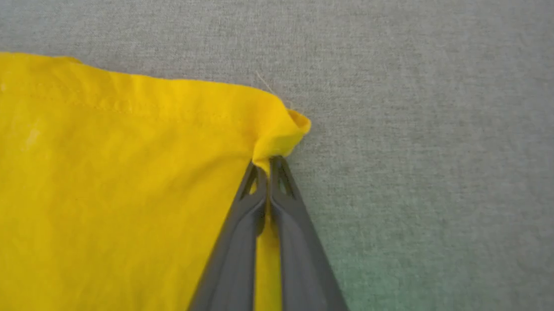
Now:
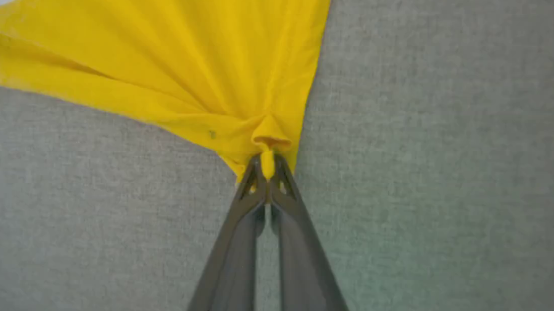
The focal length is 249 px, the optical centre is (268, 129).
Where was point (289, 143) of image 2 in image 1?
moved
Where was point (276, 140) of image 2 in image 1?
moved
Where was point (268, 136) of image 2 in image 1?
moved
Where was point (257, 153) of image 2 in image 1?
moved
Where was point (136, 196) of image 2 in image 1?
out of view
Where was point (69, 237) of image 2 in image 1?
out of view
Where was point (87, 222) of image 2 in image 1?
out of view
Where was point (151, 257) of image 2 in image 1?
out of view
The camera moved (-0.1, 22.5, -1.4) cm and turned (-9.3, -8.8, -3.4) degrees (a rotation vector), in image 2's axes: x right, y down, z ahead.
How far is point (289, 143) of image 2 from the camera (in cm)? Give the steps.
Match in image 1: it moved, so can't triangulate
Depth by eye ~ 9.4 cm
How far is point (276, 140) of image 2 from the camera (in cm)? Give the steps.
Match in image 1: it moved, so can't triangulate
Depth by eye ~ 9.3 cm
